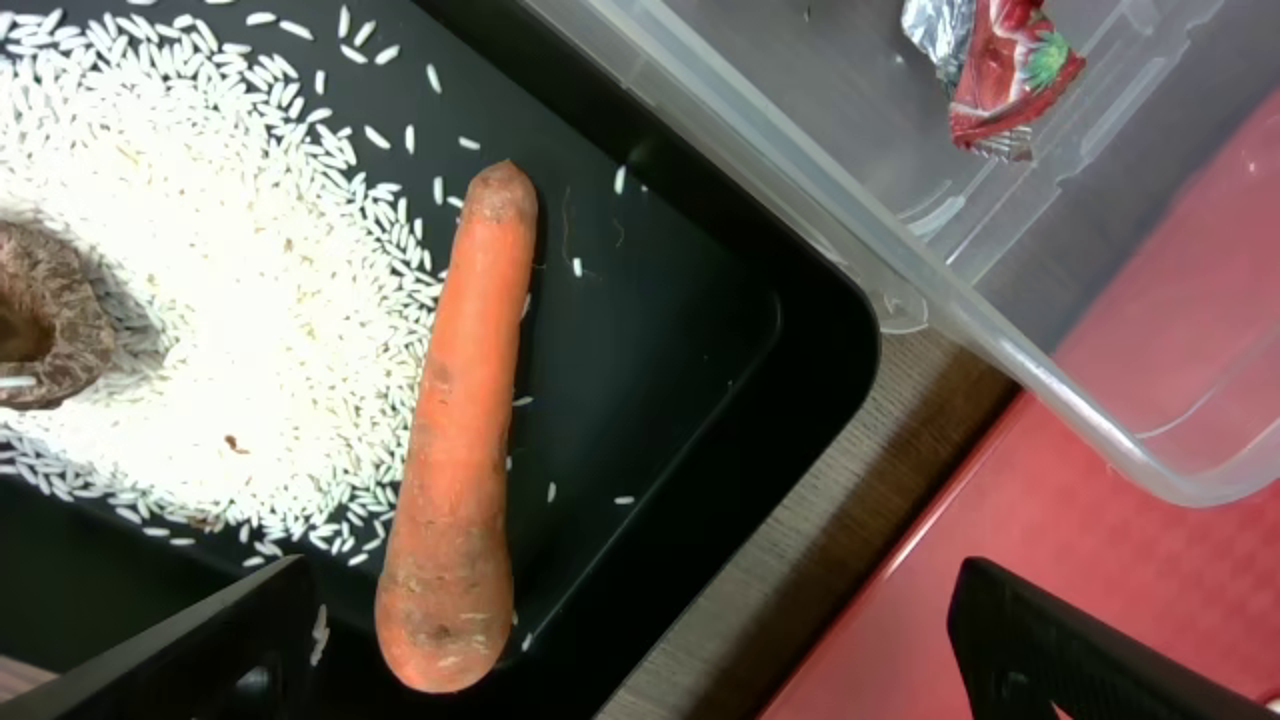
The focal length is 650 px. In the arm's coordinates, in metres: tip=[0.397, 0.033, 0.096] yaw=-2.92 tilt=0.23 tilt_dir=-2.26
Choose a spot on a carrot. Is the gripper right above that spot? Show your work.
Carrot: pixel (443, 611)
Spot straight below the gripper: (576, 367)
Error right in the picture ≈ -0.039 m
Error up in the picture ≈ -0.055 m
Picture right, in the arm's axes = (cos(yaw), sin(yaw)) = (cos(-2.92), sin(-2.92)) = (-0.976, -0.220)
Picture up, in the arm's axes = (-sin(yaw), cos(yaw)) = (0.220, -0.976)
Move = error right × picture right + error up × picture up = -0.039 × (-0.976, -0.220) + (-0.055) × (0.220, -0.976) = (0.026, 0.062) m
Target = tip + move = (0.397, 0.033) + (0.026, 0.062) = (0.423, 0.095) m
Length of the move = √(0.026² + 0.062²) = 0.067 m
Lined up (within 0.02 m)? 0.067 ≥ 0.02, so no
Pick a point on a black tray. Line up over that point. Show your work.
Black tray: pixel (701, 361)
Spot straight below the gripper: (576, 367)
Error right in the picture ≈ 0.038 m
Error up in the picture ≈ 0.001 m
Picture right, in the arm's axes = (cos(yaw), sin(yaw)) = (cos(-2.92), sin(-2.92)) = (-0.976, -0.220)
Picture up, in the arm's axes = (-sin(yaw), cos(yaw)) = (0.220, -0.976)
Move = error right × picture right + error up × picture up = 0.038 × (-0.976, -0.220) + 0.001 × (0.220, -0.976) = (-0.037, -0.009) m
Target = tip + move = (0.397, 0.033) + (-0.037, -0.009) = (0.360, 0.024) m
Length of the move = √((-0.037)² + (-0.009)²) = 0.038 m
Lined up already (within 0.02 m)? 0.038 ≥ 0.02, so no
